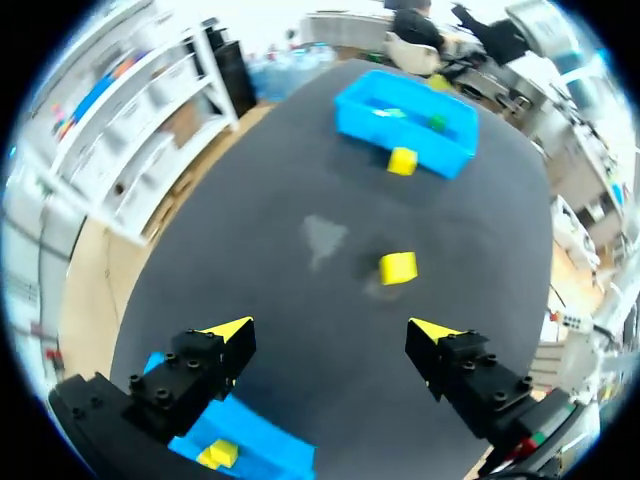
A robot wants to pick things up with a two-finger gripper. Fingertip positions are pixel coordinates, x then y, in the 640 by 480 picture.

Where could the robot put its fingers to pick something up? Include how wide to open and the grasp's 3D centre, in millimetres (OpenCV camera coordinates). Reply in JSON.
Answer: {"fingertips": [[383, 244], [406, 297]], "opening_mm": 73, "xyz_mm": [81, 32, 250]}

